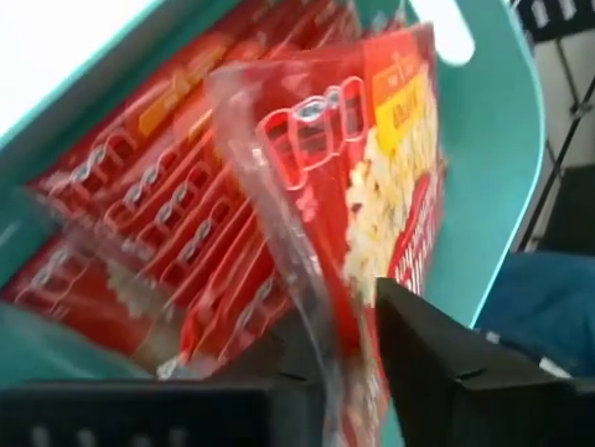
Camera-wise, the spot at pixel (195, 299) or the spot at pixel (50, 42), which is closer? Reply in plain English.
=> The spot at pixel (195, 299), by the look of it.
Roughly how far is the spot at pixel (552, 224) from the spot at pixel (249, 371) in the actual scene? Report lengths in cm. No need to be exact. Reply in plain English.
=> I get 258 cm.
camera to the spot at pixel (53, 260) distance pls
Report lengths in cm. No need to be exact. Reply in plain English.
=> Looks like 18 cm.
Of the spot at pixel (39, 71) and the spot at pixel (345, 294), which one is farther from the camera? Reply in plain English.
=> The spot at pixel (39, 71).
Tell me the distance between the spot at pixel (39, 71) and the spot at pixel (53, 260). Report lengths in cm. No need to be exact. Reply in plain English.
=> Approximately 8 cm.
